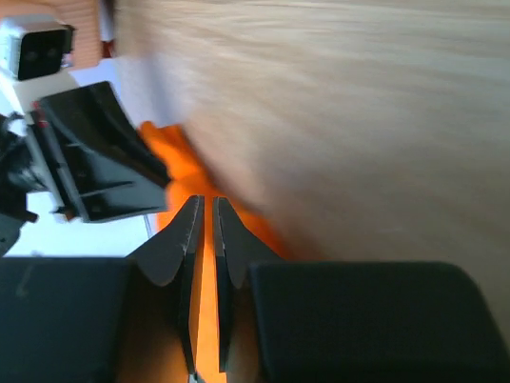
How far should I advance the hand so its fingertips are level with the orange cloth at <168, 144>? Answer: 9.0 centimeters.
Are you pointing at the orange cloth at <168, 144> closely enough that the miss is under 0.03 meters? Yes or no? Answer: No.
